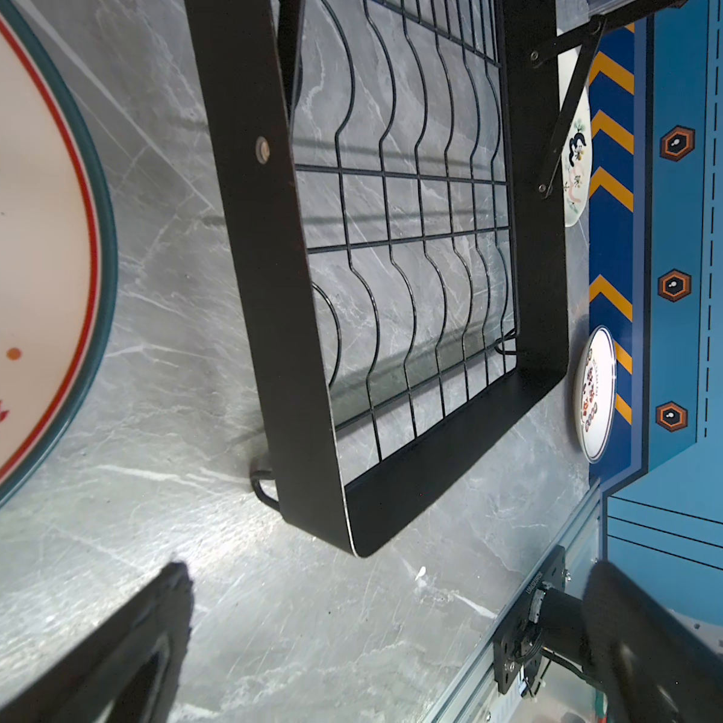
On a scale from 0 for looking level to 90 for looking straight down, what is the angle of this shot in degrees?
45

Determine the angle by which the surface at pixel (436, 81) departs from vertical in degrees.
89

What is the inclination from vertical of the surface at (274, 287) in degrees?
1

